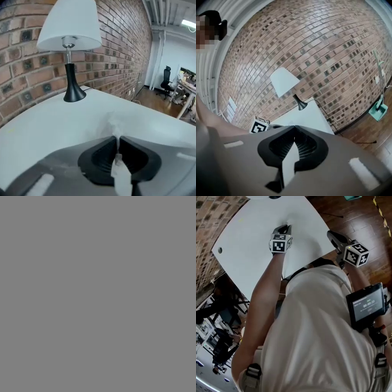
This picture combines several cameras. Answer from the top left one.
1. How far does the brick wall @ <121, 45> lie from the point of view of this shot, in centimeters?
about 56.3cm
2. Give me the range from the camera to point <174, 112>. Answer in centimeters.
about 95.0cm
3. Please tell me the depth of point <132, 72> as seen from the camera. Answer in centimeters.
about 97.2cm
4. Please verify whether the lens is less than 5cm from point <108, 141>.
no
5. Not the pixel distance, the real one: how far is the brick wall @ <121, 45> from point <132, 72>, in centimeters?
about 54.2cm
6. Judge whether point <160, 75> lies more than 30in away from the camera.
yes
